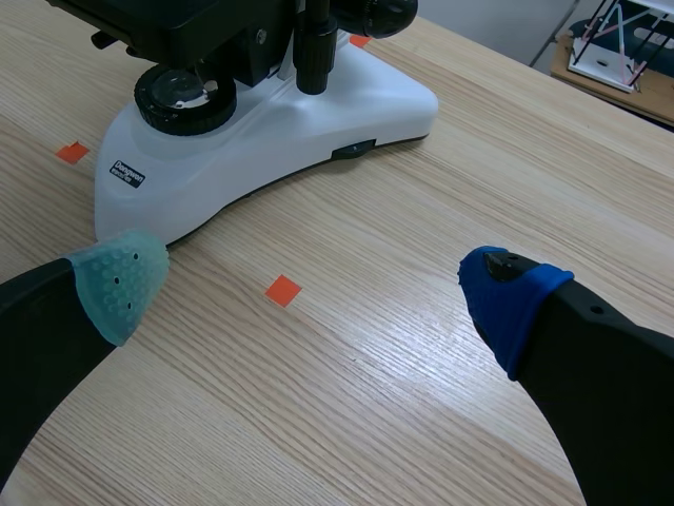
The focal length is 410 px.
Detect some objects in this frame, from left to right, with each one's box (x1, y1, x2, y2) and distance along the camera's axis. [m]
1. white microscope: [48, 0, 438, 245]; 0.287 m
2. orange tape square: [56, 141, 90, 164]; 0.337 m
3. orange tape square: [265, 275, 302, 308]; 0.301 m
4. white metal stand: [569, 0, 674, 93]; 1.074 m

